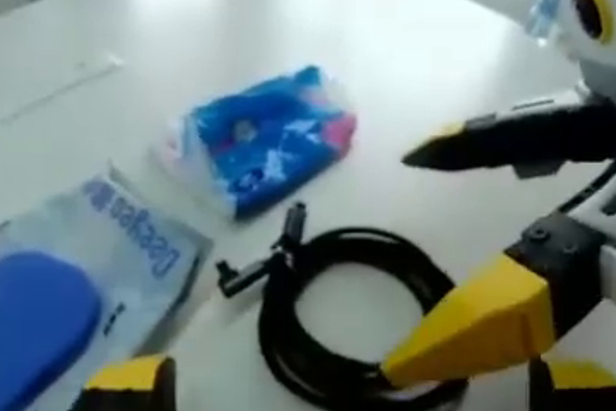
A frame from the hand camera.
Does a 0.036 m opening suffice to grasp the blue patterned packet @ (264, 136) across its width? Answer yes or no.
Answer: No.
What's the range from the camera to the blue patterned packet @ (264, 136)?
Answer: Depth: 0.234 m.
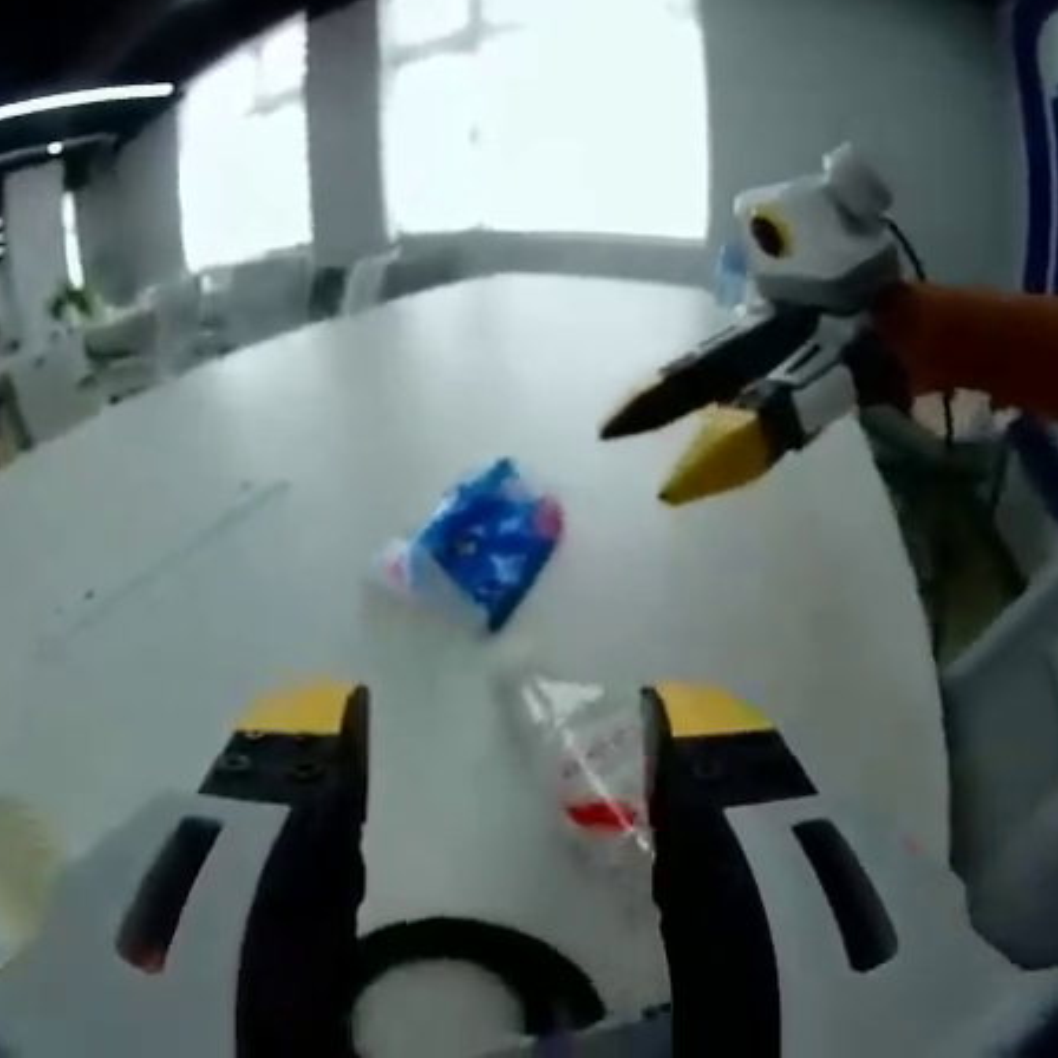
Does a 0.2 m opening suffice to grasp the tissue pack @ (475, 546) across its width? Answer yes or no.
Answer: Yes.
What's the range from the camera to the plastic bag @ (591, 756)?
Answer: Depth: 0.165 m.
